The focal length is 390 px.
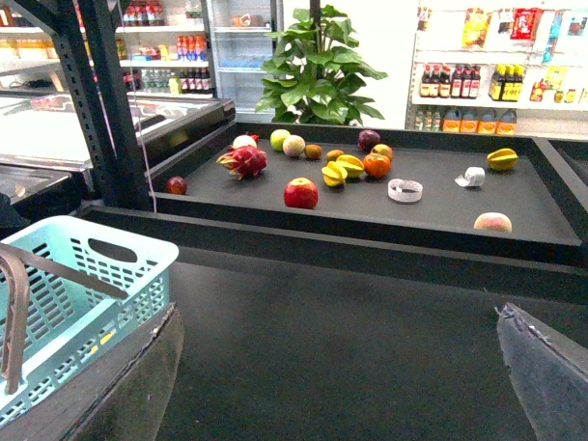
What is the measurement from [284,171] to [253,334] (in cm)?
71.8

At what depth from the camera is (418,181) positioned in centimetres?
119.3

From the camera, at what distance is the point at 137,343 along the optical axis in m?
0.082

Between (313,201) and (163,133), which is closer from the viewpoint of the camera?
(313,201)

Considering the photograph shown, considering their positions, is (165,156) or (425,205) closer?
(425,205)

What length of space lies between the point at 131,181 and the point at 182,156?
0.319m

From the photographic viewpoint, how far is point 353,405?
537 millimetres

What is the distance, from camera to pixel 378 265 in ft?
2.541

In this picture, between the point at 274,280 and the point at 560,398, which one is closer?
the point at 560,398

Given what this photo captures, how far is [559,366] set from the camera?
76 mm

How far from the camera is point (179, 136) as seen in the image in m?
1.306

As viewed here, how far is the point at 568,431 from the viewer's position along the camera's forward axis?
0.247 ft

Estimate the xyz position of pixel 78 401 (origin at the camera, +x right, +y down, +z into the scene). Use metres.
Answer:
(-0.037, 0.031, 0.066)

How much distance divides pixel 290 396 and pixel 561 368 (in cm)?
53.1

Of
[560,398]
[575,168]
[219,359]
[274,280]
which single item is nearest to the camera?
[560,398]

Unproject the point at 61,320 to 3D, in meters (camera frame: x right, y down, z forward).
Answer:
(-0.400, 0.173, 0.659)

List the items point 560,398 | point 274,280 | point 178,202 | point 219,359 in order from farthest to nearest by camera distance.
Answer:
point 178,202 → point 274,280 → point 219,359 → point 560,398

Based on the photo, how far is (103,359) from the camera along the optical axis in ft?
0.244

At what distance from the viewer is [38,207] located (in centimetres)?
89.6

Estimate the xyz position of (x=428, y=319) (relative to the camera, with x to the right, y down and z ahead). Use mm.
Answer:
(235, 174, 665)

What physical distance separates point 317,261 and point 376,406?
33.7 centimetres

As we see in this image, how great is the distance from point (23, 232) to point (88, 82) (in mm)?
391

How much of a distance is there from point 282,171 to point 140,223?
51.6 centimetres
